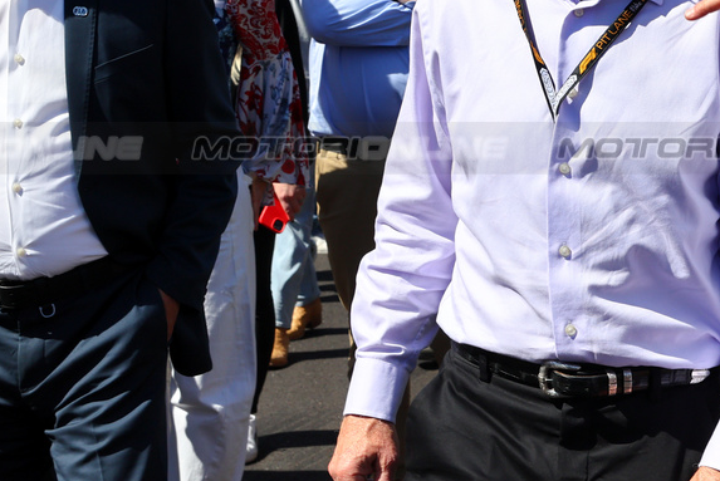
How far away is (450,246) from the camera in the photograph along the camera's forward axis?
7.62ft

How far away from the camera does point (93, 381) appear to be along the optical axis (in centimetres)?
277

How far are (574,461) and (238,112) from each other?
2402mm

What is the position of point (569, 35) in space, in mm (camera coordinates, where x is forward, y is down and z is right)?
(2073, -352, 359)

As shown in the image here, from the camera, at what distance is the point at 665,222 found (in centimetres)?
199

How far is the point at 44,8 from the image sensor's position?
2824 mm

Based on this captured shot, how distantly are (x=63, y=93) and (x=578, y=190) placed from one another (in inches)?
51.3

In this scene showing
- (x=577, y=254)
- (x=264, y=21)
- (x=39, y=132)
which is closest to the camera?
(x=577, y=254)

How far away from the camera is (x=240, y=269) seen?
13.5 ft

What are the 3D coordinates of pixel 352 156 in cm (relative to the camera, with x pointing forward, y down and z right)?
(445, -30, -2)

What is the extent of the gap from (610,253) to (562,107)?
26cm

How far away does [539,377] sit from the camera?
6.67 ft

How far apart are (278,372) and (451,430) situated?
4.56 meters

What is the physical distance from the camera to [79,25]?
280 cm

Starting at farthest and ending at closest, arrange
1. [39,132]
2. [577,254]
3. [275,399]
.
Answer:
[275,399] → [39,132] → [577,254]

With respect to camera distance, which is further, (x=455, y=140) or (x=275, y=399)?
(x=275, y=399)

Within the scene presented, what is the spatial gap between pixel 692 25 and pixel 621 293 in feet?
1.52

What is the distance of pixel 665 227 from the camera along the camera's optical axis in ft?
6.51

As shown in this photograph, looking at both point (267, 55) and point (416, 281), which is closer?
point (416, 281)

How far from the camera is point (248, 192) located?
13.8 ft

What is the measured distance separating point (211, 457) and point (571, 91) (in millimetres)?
2420

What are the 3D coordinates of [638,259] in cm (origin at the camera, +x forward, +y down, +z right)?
(199, 3, 46)
